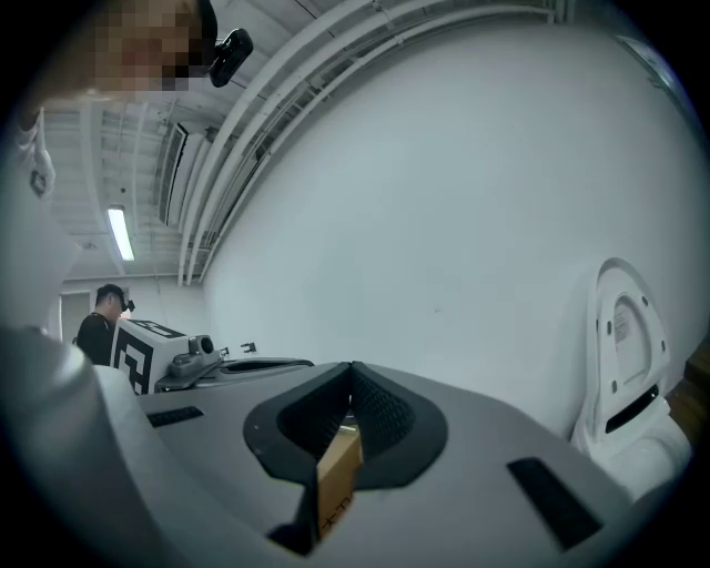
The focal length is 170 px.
### How much distance separates the camera from the spot at [378, 146]? Answer in a sentence.
The depth is 0.716m.

### Which lies at a shorter distance from the camera: the spot at [256, 142] or the spot at [214, 229]? Tell me briefly.
The spot at [256, 142], I think.

### What's the straight distance from the spot at [208, 230] over to the spot at [284, 265]? Answer in a sentence.
My estimate is 1.616m.

### Say whether the spot at [284, 265] is located less than 0.7m from the camera that shot this.
nope

### delta depth the spot at [219, 310] vs the spot at [208, 230]? Answer in a sentence.
The spot at [219, 310] is 0.356m farther back.

### What is the direct line distance between the spot at [219, 310] and the spot at [337, 125]? Answer in a sentence.
They're about 2.660m apart.

### For the log: distance between the spot at [378, 146] and the spot at [214, 229]? Tell me briefly.
roughly 2.189m

### Camera-to-spot at [337, 125] range? Tell me briefly.
Maybe 0.847m.

